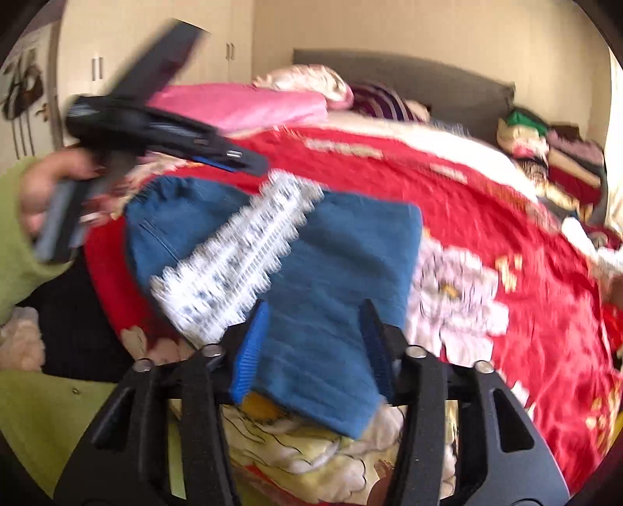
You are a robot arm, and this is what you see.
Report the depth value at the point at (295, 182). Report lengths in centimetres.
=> 25.5
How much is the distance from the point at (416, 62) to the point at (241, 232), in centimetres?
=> 222.1
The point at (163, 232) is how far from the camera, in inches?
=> 8.6
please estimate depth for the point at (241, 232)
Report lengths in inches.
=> 8.4
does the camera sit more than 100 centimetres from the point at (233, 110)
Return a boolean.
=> false
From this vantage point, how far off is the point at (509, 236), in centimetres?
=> 27.7
